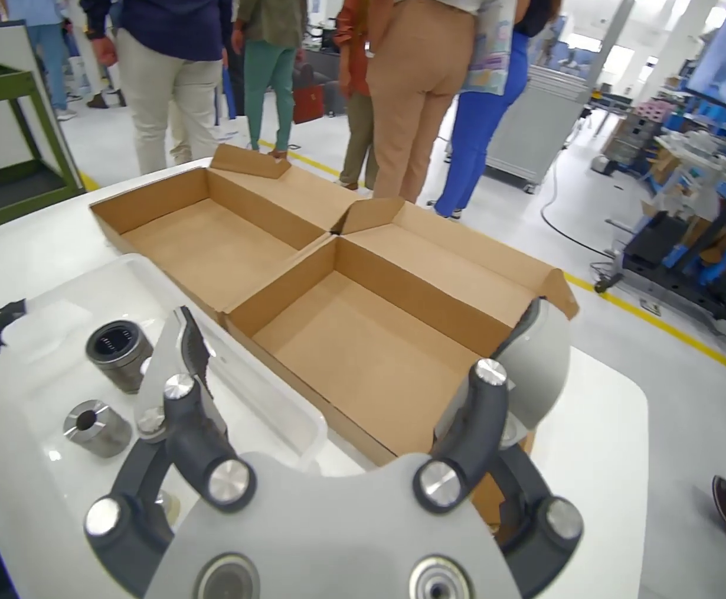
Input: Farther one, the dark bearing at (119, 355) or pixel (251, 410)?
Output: Pixel (251, 410) is the more distant one.
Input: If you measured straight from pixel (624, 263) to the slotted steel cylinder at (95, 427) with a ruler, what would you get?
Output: Just about 233.6 cm.
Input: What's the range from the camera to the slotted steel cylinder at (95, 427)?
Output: I'd say 22.4 cm.
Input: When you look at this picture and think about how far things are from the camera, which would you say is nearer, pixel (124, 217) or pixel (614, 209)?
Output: The closer one is pixel (124, 217).
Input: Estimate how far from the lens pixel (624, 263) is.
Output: Maybe 166.7 cm.
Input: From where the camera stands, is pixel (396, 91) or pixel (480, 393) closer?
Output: Going with pixel (480, 393).
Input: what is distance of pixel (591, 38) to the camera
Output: 234.6 cm from the camera.
